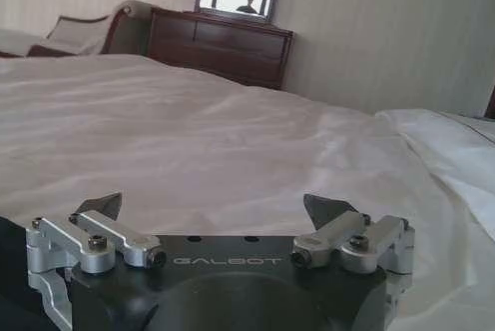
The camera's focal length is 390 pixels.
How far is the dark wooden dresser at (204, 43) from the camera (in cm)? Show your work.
Physical size ≈ 113.1 cm
Opposite edges: (151, 32), (287, 61)
Size in pixels = √((287 - 151)² + (61 - 32)²) = 139 px
Distance = focal length · physical size / size in pixels = 390 · 113.1 / 139 = 317.3 cm
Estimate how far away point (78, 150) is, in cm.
55.8
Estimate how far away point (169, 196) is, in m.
0.485
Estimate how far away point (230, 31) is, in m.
3.059
